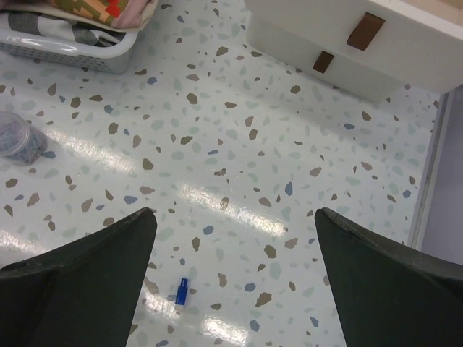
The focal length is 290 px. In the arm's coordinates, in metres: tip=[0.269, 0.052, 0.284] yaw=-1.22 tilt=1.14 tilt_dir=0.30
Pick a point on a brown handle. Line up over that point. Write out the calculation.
Brown handle: pixel (370, 24)
Spot straight below the gripper: (215, 239)
Error right in the image ≈ 0.140 m
Error up in the image ≈ 0.194 m
Image right, in the arm's axes = (cos(yaw), sin(yaw)) = (cos(-1.22), sin(-1.22)) = (0.344, -0.939)
Image up, in the arm's axes = (-sin(yaw), cos(yaw)) = (0.939, 0.344)
Move = error right * image right + error up * image up = 0.140 * (0.344, -0.939) + 0.194 * (0.939, 0.344) = (0.230, -0.065) m
Target = tip + move = (0.269, 0.052) + (0.230, -0.065) = (0.499, -0.013) m
Distance to move = sqrt(0.230^2 + (-0.065)^2) = 0.239 m
Lined up before moving (within 0.02 m)? 0.239 >= 0.02, so no
